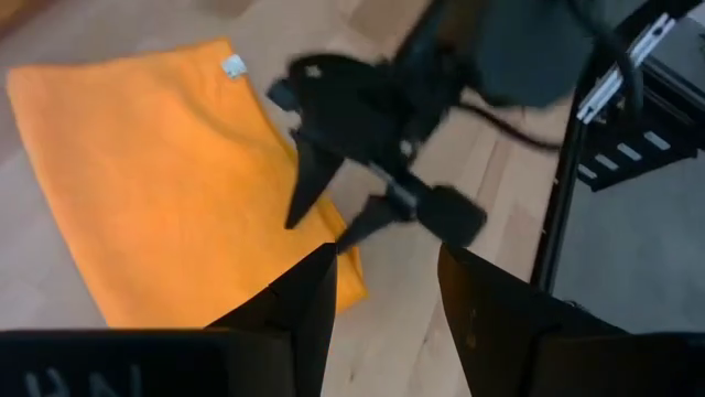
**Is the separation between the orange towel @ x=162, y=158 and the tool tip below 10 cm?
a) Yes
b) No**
b

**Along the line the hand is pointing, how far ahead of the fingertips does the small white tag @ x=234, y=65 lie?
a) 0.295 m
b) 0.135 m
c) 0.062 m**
a

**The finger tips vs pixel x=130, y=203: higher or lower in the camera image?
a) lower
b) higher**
a

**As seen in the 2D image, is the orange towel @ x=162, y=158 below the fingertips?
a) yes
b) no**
b

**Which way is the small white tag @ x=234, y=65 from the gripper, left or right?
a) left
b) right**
a

